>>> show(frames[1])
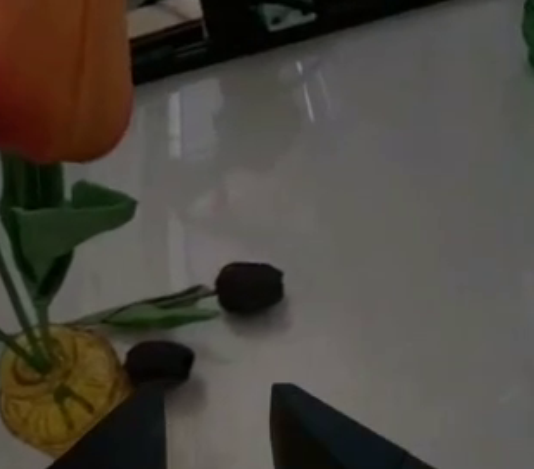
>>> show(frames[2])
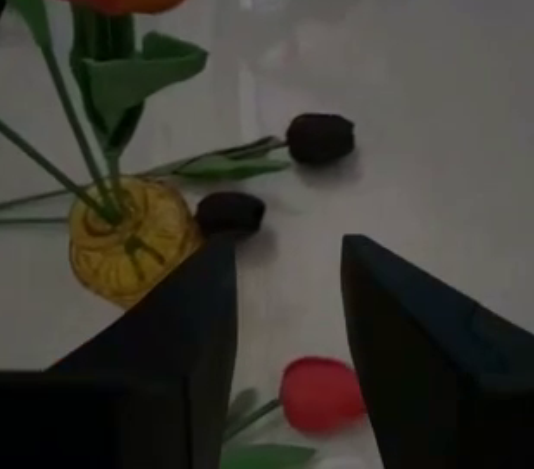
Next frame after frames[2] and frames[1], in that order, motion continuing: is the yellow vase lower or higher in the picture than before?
Lower

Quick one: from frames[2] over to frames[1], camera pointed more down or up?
Up

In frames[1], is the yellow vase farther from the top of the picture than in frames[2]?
Yes

